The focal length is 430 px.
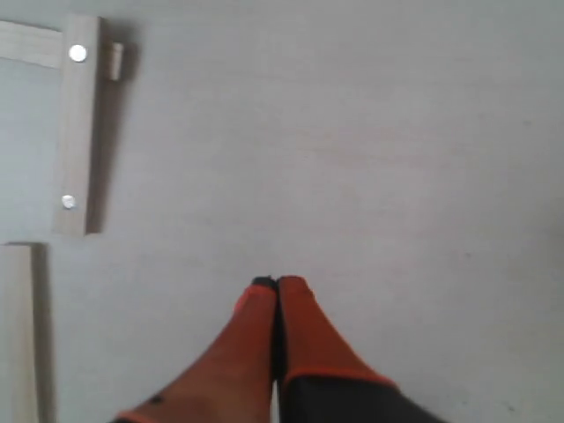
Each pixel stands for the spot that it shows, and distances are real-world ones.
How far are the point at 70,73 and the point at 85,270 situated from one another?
4.01 inches

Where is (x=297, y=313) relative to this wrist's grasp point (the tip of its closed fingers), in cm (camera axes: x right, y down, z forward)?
(0.4, -0.6, -2.6)

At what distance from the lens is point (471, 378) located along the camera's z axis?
9.01 inches

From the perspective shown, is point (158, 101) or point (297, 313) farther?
point (158, 101)

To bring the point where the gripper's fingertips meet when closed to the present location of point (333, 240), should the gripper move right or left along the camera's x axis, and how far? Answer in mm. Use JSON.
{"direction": "right", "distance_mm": 28}

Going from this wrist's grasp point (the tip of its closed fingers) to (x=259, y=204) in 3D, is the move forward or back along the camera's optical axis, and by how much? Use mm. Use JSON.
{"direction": "forward", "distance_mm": 103}

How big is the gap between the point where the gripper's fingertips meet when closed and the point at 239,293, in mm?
115

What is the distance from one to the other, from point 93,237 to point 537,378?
0.796 ft

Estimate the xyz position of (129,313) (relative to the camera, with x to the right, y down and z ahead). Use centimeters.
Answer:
(-8.2, 6.5, 23.7)

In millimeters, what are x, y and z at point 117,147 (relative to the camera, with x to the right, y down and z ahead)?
(-84, -24, 224)

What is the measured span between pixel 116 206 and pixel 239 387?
0.595 ft

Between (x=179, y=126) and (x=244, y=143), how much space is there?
34 mm

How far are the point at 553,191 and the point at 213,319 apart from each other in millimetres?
183

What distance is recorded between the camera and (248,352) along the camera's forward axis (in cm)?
7.9

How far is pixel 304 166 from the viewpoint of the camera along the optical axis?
219 mm

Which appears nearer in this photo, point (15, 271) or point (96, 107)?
point (96, 107)

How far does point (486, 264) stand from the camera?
0.219 metres

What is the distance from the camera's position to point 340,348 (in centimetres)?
8.2

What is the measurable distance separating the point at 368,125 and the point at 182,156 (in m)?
0.095

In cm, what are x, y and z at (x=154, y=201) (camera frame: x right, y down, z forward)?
(-6.6, 0.4, 22.7)

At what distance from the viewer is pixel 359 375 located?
0.073 m

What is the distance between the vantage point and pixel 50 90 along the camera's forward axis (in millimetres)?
220

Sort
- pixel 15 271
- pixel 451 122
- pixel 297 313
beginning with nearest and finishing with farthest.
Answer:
pixel 297 313
pixel 451 122
pixel 15 271

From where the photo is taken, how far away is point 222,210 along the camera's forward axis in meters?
0.225

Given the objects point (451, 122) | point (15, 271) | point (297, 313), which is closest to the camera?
point (297, 313)

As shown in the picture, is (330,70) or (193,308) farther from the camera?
(193,308)

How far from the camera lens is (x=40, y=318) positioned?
24.0 centimetres
